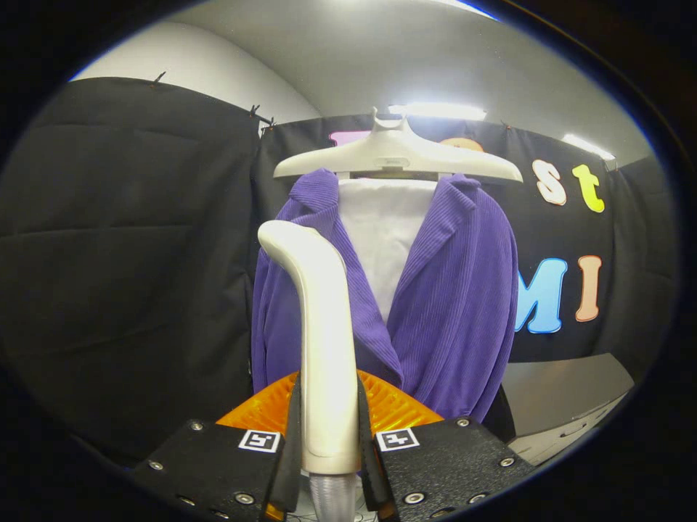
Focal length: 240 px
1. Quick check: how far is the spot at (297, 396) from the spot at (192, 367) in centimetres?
81.2 cm.
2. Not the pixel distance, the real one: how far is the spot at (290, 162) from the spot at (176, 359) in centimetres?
76.3 cm.
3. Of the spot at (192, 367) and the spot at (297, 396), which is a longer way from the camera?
The spot at (192, 367).
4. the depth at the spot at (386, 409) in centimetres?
8.8 cm.
